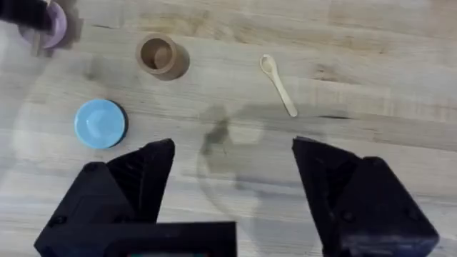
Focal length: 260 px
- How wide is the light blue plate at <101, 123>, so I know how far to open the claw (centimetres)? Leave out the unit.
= 8.3
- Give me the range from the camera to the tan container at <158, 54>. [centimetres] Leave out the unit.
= 41.0
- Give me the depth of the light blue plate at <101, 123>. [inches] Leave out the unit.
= 16.5
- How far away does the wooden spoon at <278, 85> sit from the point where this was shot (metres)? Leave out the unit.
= 0.424
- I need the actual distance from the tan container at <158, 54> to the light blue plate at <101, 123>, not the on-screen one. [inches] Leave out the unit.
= 5.7
